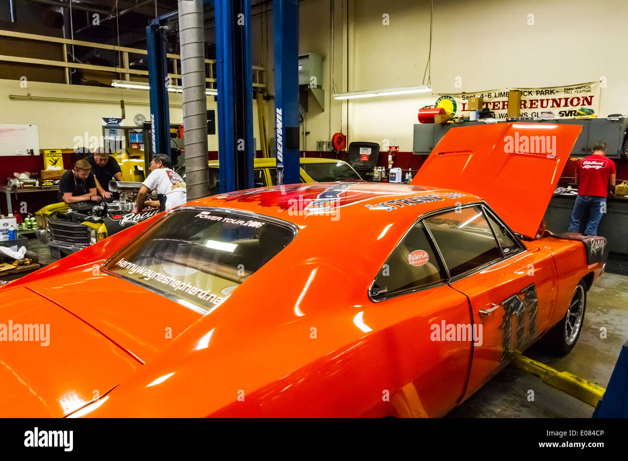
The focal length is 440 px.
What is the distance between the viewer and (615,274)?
6227 millimetres

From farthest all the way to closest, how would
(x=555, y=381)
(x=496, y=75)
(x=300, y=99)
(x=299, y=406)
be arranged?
(x=300, y=99) → (x=496, y=75) → (x=555, y=381) → (x=299, y=406)

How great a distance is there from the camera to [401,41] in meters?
10.7

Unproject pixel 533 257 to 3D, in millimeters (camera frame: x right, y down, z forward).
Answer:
(1338, 163, 2689)

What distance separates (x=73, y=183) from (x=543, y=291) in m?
6.09

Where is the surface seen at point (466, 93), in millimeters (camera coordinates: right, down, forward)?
(3314, -2979, 9562)

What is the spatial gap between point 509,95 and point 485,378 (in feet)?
25.1

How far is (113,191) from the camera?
6480 millimetres

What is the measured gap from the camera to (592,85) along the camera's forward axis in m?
7.82

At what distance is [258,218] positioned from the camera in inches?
79.5

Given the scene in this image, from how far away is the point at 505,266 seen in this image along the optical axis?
8.07 feet

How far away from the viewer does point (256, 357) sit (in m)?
1.36

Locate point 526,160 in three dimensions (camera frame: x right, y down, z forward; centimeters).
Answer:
(167, -55, 346)

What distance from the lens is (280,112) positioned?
4.54m

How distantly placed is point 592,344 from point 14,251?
19.5ft

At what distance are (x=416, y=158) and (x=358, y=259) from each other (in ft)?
30.4

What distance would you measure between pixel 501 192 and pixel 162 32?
5.81 meters

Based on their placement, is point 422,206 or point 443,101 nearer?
point 422,206

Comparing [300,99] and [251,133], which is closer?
[251,133]

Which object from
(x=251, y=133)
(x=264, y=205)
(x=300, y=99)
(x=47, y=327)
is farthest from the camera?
(x=300, y=99)

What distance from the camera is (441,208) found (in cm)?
228

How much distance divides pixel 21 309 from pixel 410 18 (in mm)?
10758

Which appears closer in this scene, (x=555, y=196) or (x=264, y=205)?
(x=264, y=205)
